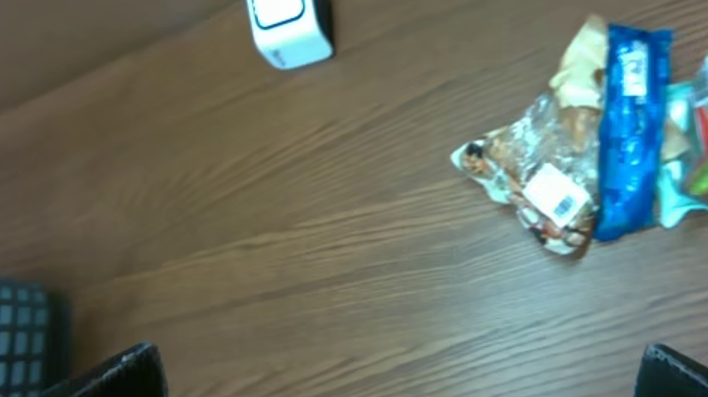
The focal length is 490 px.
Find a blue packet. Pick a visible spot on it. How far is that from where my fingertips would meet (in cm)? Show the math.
Where the fingertips would meet: at (396, 369), depth ≈ 9.5 cm
Blue packet: at (636, 65), depth ≈ 41.2 cm
Forward = object depth − fingertip depth = 41.2 − 9.5 = 31.7 cm
Right of the fingertips ≈ 20.4 cm
Down from the fingertips ≈ -14.2 cm
Total distance = √(forward² + right² + down²) = √(31.7² + 20.4² + (-14.2)²) = 40.3 cm
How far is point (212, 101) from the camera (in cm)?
70.8
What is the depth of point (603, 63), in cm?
46.5
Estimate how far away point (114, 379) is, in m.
0.08
